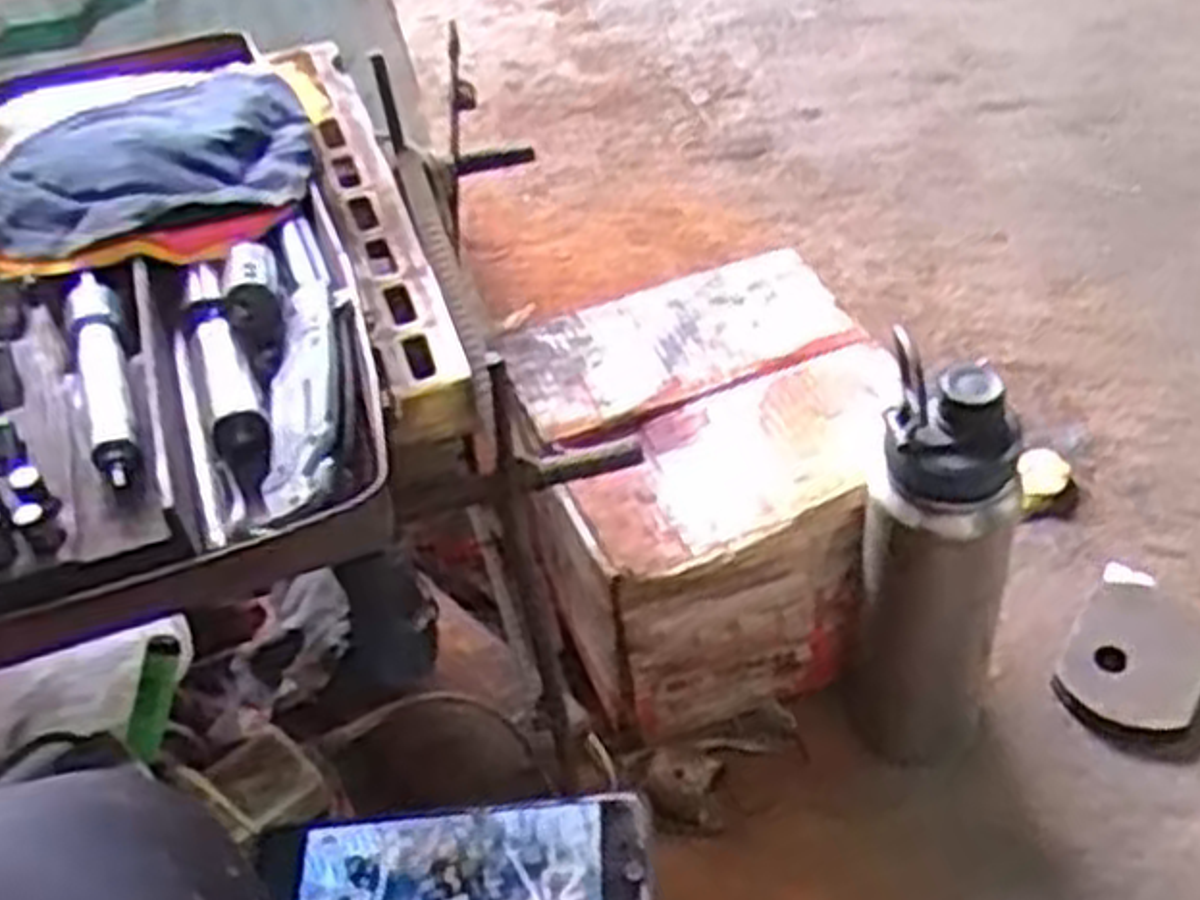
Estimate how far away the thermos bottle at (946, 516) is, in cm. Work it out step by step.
Edge pixels: (965, 363), (899, 763)
Physical size ≈ 22.4 cm
Size in pixels = √((965 − 899)² + (763 − 363)²) = 405 px
Focal length ≈ 1380 px
Distance from the camera = focal length × physical size / size in pixels = 1380 × 22.4 / 405 = 76.3 cm
